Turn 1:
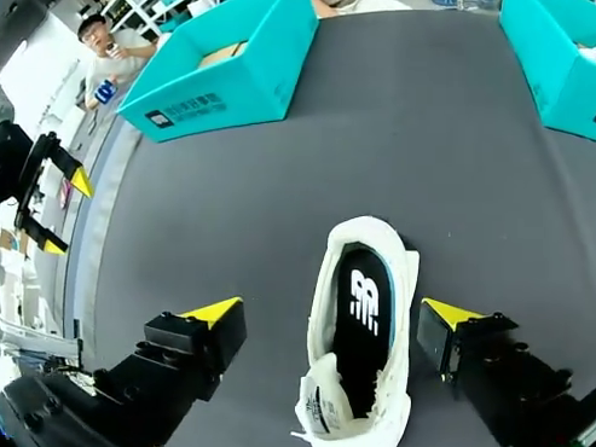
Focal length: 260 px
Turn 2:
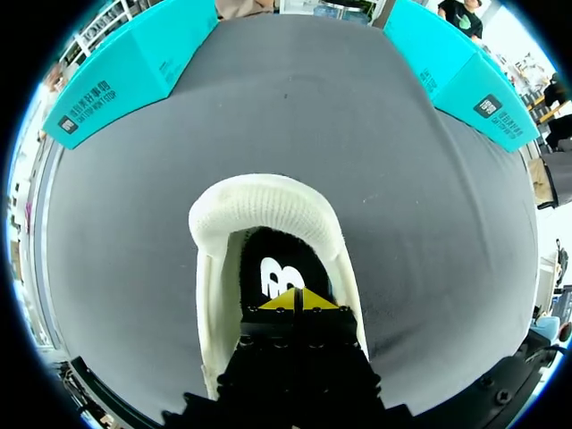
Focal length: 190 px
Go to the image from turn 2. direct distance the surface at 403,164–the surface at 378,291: 13.8 cm
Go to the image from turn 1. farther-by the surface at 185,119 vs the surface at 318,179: 9.2 cm
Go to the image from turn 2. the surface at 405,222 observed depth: 16.9 cm
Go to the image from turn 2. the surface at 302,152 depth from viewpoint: 17.2 cm
